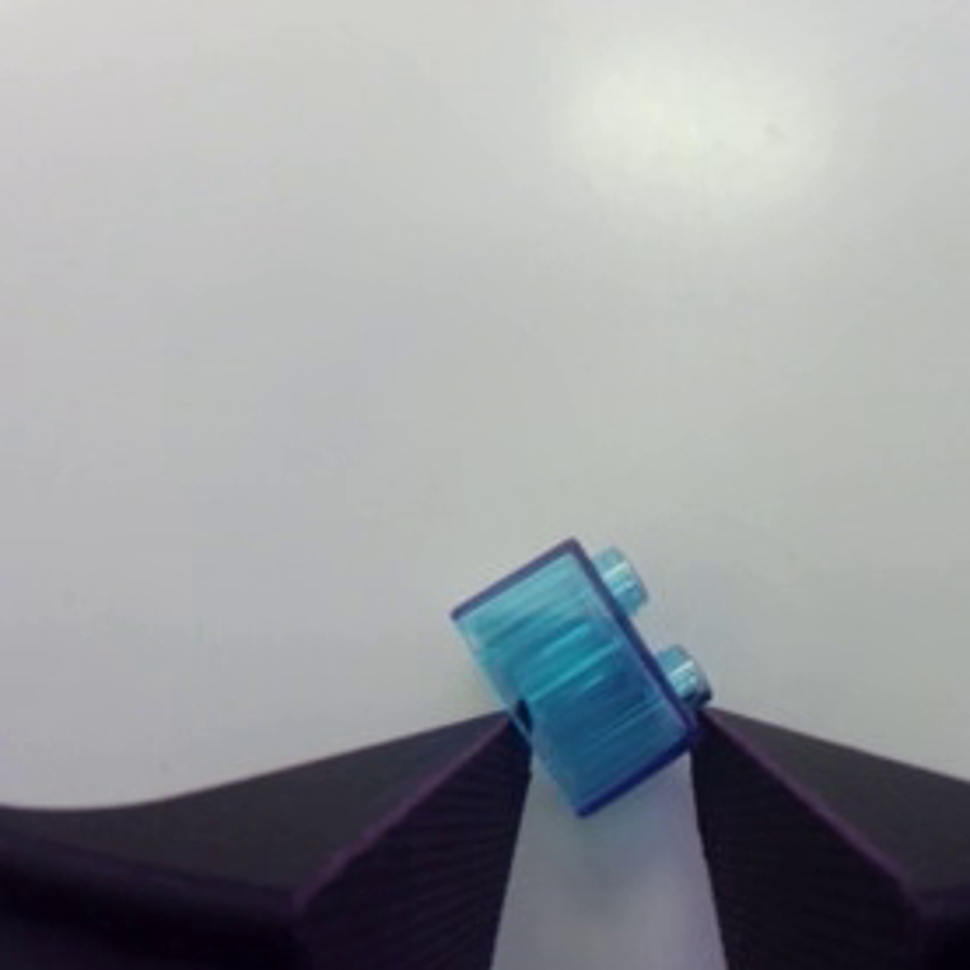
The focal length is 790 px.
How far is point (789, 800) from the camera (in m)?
0.07
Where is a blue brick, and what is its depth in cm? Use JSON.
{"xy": [565, 674], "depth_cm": 10.4}
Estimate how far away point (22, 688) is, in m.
0.14
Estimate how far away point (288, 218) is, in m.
0.15
